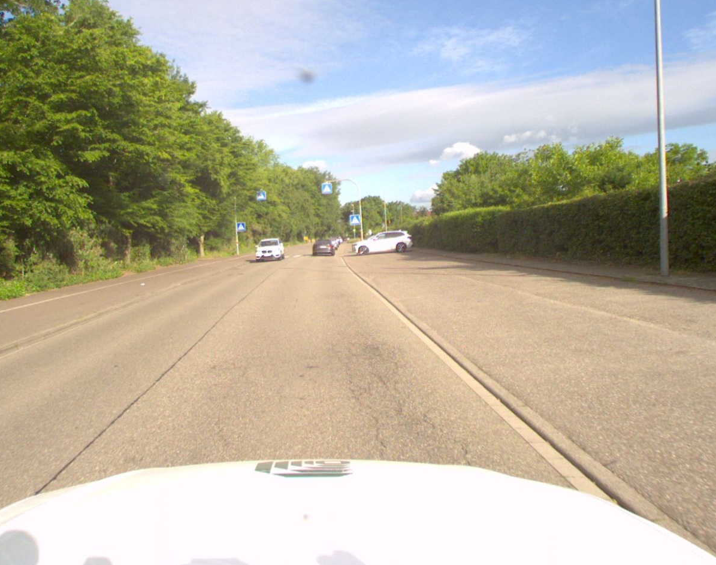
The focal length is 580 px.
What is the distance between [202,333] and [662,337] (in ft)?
20.9

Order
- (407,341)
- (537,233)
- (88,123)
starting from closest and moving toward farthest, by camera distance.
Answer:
(407,341) < (88,123) < (537,233)

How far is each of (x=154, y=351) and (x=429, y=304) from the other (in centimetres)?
566

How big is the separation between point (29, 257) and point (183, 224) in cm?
1425

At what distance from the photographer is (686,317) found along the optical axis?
859 cm

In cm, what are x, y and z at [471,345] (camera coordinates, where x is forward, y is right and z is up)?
(768, 138, -77)

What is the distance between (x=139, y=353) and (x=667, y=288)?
9691 mm

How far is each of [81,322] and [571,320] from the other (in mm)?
9284

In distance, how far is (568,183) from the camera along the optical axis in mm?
22680

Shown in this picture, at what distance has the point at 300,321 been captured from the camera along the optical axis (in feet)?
33.5

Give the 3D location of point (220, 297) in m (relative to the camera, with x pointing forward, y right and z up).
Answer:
(14.95, -3.69, -0.38)

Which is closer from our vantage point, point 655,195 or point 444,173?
point 655,195

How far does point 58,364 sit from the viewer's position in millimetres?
7228

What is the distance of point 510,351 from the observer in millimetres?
7274

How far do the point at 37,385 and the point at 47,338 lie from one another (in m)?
3.97

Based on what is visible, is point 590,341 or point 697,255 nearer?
point 590,341

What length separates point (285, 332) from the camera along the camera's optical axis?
9087 mm

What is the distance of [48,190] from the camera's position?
1850cm

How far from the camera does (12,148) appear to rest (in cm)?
1651

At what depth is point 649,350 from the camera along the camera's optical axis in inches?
269

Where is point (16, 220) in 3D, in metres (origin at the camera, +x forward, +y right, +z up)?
(18.59, -11.74, 2.07)

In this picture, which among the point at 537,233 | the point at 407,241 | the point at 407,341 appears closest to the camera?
the point at 407,341

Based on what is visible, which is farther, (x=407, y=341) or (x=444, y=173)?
(x=444, y=173)
